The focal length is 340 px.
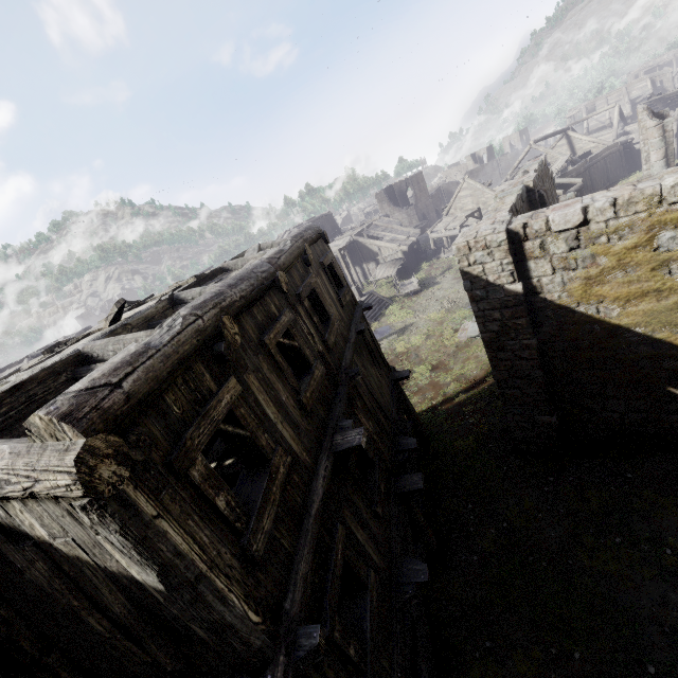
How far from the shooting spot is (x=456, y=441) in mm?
13406

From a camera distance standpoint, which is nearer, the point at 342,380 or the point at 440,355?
the point at 342,380

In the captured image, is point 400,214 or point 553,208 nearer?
point 553,208

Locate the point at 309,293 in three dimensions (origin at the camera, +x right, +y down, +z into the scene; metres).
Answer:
(-0.68, -1.05, 7.89)

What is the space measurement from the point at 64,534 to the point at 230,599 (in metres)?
1.44

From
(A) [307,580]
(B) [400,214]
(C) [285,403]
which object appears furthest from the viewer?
(B) [400,214]

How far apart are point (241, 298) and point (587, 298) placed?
309 inches

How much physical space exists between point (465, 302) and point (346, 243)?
1723 cm

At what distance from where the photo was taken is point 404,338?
76.3 ft

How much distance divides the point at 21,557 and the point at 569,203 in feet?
33.7

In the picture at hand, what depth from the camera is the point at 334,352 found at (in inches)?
301

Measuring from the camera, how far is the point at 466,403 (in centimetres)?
1527

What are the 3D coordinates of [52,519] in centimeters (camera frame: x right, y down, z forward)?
(-221, 139, 261)

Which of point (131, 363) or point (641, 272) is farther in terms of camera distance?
point (641, 272)

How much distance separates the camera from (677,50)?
67438 mm

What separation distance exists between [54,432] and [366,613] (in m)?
4.72

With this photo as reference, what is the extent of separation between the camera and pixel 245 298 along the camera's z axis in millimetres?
4988

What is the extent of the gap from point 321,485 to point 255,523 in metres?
1.49

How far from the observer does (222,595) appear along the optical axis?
2.88 m

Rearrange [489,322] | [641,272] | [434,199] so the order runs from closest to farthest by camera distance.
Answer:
[641,272]
[489,322]
[434,199]

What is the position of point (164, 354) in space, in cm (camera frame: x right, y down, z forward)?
(-167, 15, 326)

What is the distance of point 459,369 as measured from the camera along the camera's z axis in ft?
58.7

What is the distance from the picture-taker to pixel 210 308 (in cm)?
417
